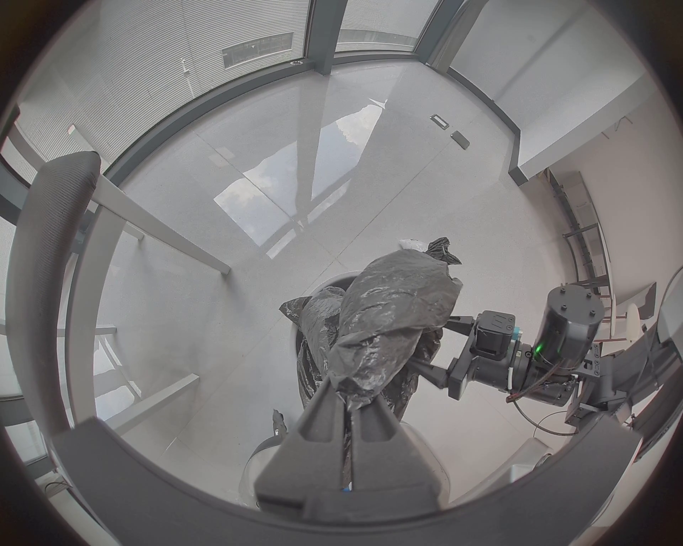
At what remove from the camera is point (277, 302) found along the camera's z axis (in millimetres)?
488

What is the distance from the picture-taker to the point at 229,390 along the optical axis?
1.352ft

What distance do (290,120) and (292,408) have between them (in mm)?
1026

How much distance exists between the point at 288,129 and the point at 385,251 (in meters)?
0.607

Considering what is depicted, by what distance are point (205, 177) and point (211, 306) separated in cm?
43.8

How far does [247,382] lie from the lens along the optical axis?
16.89 inches

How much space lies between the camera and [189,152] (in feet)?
1.617

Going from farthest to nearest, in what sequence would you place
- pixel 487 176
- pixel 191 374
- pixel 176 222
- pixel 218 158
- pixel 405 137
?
pixel 487 176 → pixel 405 137 → pixel 218 158 → pixel 176 222 → pixel 191 374

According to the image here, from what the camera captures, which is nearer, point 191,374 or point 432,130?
point 191,374

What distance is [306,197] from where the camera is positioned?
56.0 cm

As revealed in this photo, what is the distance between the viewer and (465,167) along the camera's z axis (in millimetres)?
786

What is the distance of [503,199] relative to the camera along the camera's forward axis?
824 millimetres

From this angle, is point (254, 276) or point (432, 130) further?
point (432, 130)

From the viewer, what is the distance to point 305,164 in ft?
1.909

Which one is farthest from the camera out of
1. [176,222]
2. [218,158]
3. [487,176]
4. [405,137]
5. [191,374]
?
[487,176]

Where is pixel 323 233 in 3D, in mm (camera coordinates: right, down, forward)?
(-53, -122, 551)

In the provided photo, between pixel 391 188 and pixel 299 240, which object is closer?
pixel 299 240

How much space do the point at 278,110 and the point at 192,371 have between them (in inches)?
39.87

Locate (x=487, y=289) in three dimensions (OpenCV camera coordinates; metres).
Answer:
(0.616, 0.069, 0.652)

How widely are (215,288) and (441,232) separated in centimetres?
79.1

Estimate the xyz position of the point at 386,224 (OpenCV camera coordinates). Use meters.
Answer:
(0.152, -0.167, 0.603)

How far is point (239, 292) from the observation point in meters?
0.469

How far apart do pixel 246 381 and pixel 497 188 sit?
4.933ft
